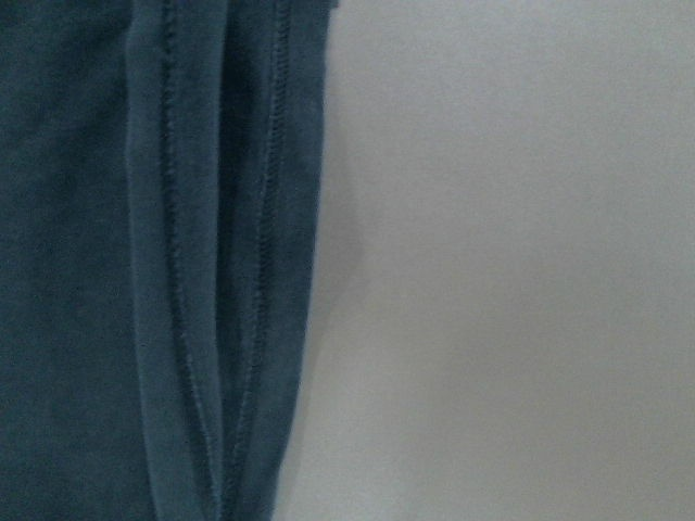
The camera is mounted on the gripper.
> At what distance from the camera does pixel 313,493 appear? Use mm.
202 mm.
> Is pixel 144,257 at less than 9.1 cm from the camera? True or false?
false
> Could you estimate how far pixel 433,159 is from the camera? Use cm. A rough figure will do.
Pixel 433,159 sits about 19 cm away.
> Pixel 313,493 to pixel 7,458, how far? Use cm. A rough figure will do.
Straight line: 11 cm.
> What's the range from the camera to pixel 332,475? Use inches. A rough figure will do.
It's 8 in away.
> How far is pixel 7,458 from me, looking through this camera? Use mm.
Close to 182 mm.
